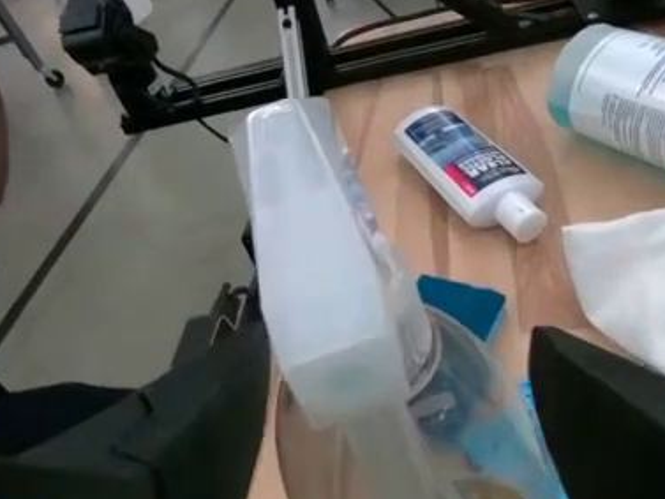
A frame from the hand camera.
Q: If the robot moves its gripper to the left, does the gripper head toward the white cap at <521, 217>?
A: no
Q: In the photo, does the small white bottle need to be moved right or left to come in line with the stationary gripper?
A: left
